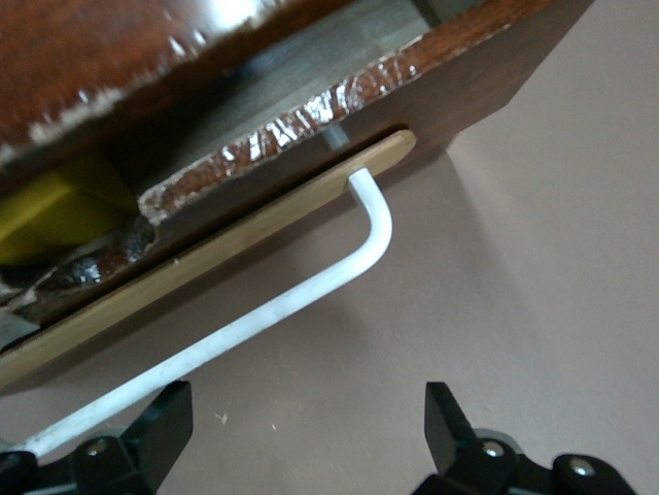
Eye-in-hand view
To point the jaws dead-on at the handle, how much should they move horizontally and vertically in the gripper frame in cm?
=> 2.3cm to the right; 8.5cm up
